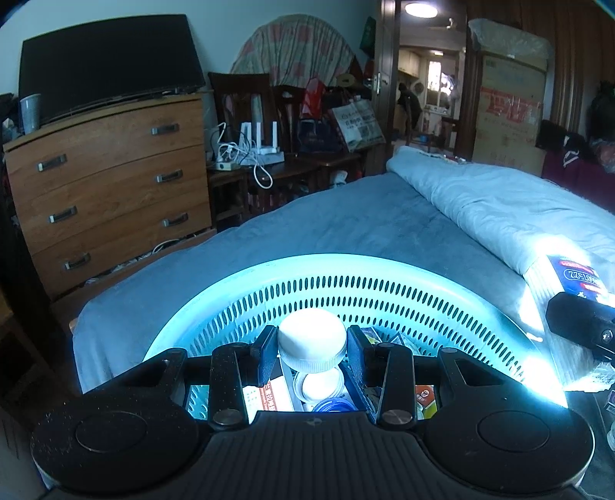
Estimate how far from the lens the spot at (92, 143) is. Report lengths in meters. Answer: Around 0.732 m
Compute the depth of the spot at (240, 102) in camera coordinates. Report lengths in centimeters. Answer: Around 148.7 cm
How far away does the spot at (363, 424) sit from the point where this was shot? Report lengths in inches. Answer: Around 2.3 in
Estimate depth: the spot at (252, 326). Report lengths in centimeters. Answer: Around 30.3 cm
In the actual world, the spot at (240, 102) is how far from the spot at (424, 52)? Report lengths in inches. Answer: Around 148.2 in
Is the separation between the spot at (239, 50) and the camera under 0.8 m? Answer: No
